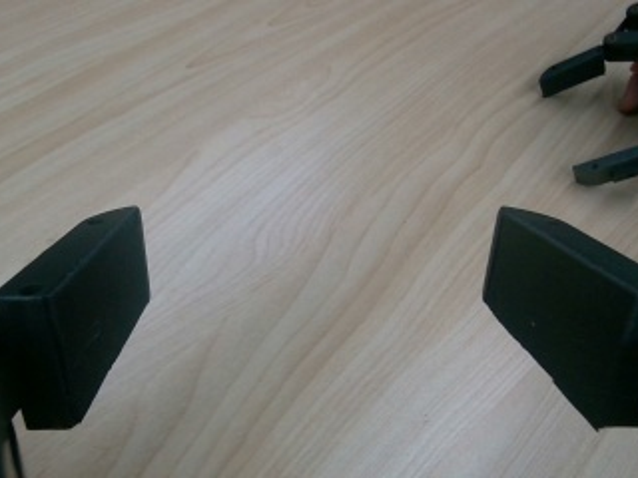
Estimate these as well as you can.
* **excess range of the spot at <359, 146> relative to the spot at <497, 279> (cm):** 19.0
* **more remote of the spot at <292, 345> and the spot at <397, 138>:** spot at <397, 138>
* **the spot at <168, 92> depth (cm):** 29.0
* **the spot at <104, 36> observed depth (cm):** 30.3
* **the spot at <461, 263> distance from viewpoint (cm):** 26.4
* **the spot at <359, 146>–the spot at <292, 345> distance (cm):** 14.1
